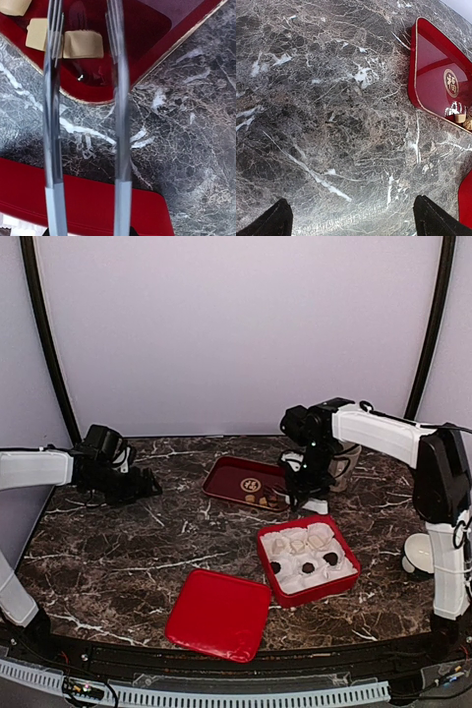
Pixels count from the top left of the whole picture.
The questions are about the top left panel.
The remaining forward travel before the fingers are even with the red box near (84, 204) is 4 cm.
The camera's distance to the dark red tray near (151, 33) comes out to 11 cm.
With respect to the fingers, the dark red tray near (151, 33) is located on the right.
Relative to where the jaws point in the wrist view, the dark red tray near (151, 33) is 10 cm up.
